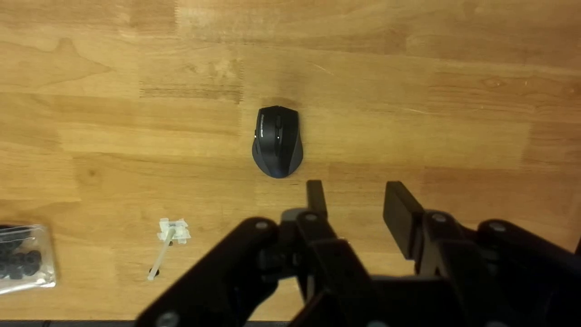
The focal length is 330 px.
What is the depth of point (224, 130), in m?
0.465
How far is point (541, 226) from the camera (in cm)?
54.9
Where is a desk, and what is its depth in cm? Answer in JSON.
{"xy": [477, 141], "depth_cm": 49.1}
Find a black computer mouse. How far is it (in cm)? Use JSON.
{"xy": [276, 144], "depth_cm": 45.0}
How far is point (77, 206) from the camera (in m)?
0.491
